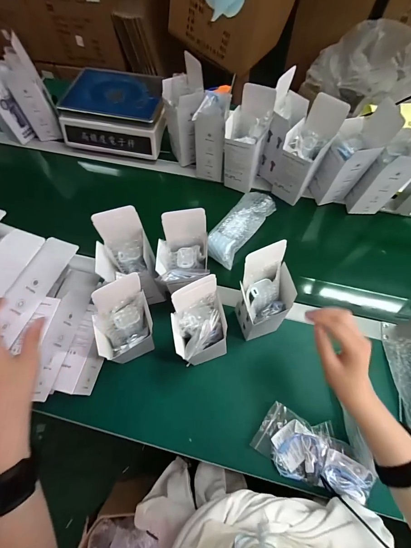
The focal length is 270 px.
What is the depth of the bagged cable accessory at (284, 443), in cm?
47.5
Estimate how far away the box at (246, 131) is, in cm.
64.4
